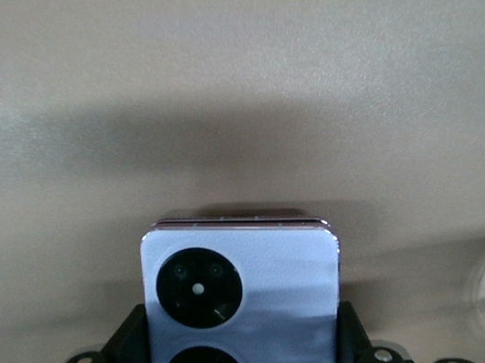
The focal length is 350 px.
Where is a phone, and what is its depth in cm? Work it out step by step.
Pixel: (242, 298)
Edge pixels: (146, 309), (336, 309)
Size in the image = 336 - 146 = 190 px
Actual size: about 7.1 cm
Distance from the camera = focal length * actual size / size in the image = 350 * 7.1 / 190 = 13.1 cm
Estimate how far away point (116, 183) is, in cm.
15.7
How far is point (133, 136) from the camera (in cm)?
15.3
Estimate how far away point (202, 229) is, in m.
0.127
